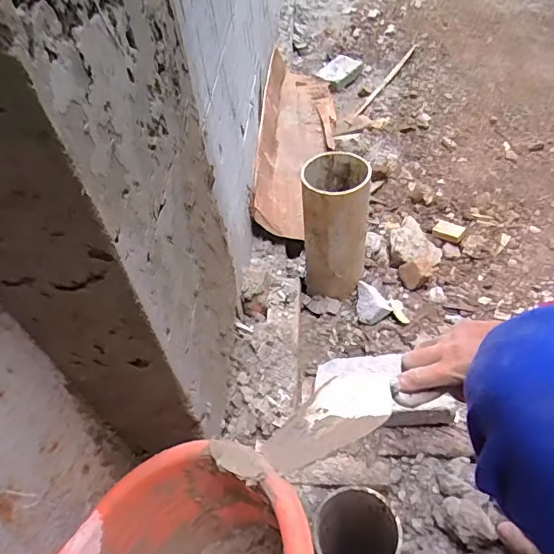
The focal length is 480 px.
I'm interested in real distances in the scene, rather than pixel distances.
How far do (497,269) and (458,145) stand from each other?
43.2cm

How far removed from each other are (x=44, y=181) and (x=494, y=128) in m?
1.295

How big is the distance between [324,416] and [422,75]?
4.409 feet

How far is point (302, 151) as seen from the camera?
1225 millimetres

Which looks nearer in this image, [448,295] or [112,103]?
[112,103]

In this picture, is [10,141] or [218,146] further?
[218,146]

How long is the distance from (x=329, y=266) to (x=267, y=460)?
1.667 feet

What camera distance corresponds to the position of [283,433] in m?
0.461

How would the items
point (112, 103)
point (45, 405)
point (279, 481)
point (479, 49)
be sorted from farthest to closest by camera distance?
1. point (479, 49)
2. point (45, 405)
3. point (279, 481)
4. point (112, 103)

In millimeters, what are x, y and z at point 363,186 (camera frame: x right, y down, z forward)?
(137, -142, 760)

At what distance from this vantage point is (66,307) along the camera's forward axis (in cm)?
39.4

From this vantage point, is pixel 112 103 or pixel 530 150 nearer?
pixel 112 103

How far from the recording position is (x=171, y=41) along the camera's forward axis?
0.477m

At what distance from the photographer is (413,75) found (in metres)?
1.497

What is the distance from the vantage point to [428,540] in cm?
65.7

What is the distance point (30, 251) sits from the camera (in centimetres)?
34.0

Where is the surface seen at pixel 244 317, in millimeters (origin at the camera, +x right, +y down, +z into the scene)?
(-59, 74, 883)

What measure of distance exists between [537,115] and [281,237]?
814 millimetres

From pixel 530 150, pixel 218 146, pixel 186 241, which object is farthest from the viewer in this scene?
pixel 530 150

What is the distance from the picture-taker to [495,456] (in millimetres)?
287

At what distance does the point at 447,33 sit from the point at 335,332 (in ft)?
4.216

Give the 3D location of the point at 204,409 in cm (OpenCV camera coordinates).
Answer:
(-9.0, 16.4, 59.4)

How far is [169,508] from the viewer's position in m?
0.494
